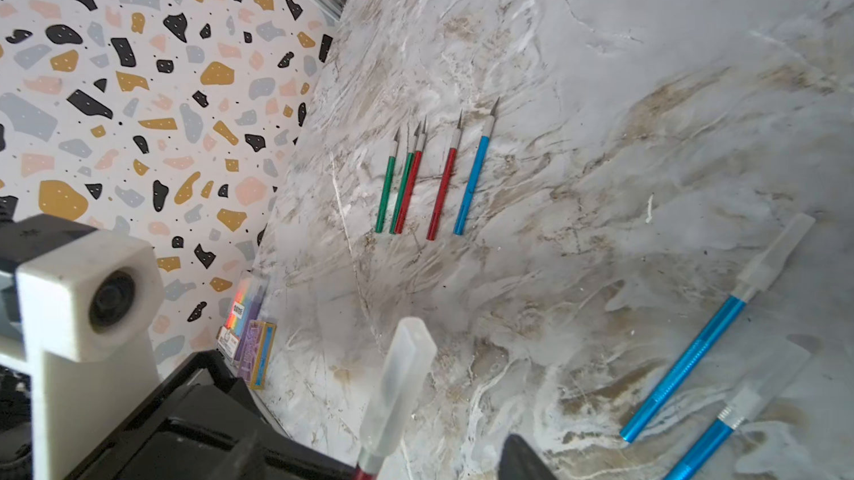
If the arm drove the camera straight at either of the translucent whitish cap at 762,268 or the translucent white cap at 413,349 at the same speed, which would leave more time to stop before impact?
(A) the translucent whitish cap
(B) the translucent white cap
(A) the translucent whitish cap
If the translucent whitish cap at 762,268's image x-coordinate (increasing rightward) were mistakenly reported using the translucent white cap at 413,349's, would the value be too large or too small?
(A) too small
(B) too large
(A) too small
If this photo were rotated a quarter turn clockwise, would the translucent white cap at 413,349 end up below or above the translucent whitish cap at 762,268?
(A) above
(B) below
(A) above
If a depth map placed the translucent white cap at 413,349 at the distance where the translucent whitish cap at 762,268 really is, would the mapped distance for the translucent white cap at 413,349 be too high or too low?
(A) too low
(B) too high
(B) too high
